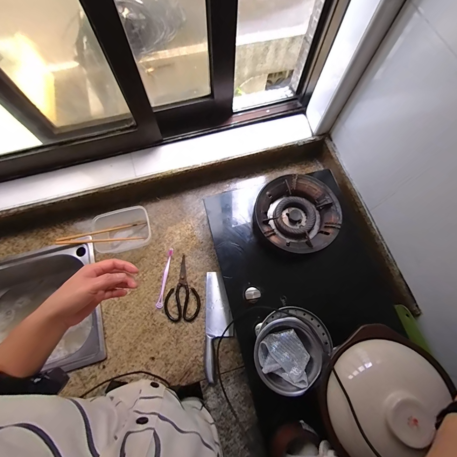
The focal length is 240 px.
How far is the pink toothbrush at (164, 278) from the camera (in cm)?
71.9
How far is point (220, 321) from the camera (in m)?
0.67
